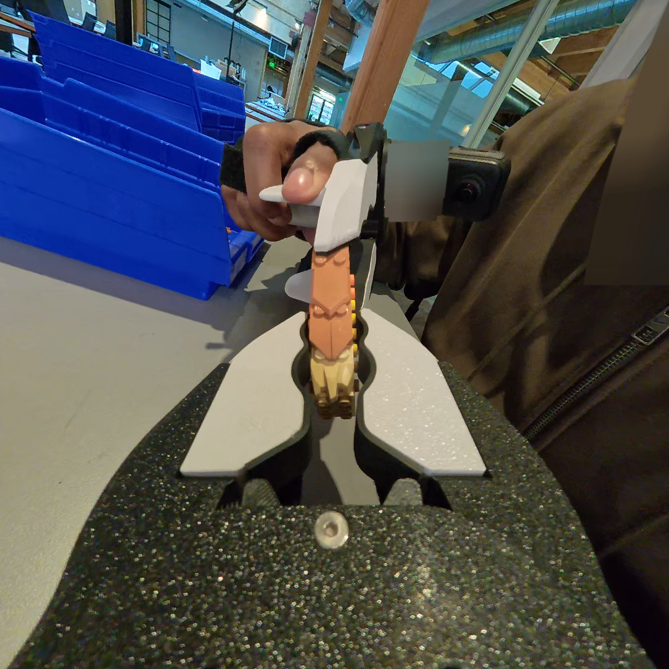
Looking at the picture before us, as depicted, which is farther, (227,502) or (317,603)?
(227,502)

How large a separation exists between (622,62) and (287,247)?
2326mm

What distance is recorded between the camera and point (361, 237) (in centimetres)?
21.7

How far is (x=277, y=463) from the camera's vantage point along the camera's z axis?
0.07 meters

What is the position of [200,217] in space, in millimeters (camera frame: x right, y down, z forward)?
(-100, -88, 215)

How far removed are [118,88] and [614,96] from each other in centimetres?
71.7

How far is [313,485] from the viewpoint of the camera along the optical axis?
173 mm

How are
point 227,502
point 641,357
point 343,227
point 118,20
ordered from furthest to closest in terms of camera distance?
point 118,20 > point 641,357 > point 343,227 > point 227,502

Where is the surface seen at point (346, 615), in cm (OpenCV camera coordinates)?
(0.2, 4.0, 4.1)

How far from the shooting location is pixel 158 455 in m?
0.07

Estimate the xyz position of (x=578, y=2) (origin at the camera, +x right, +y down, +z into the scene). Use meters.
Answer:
(2.026, -2.762, 2.377)

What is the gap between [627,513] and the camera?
0.18m

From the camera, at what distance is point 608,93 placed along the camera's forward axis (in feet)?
0.82

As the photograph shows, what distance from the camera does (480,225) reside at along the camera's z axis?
12.52 inches

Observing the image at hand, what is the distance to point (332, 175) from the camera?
0.14 metres

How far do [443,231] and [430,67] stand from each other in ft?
17.71

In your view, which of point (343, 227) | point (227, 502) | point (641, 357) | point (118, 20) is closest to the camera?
point (227, 502)

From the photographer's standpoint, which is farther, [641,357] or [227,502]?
[641,357]

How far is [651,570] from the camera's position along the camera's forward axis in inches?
6.51

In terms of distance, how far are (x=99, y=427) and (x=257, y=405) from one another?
0.439 feet

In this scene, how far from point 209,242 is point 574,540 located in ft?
0.83

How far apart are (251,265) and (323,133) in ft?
0.75
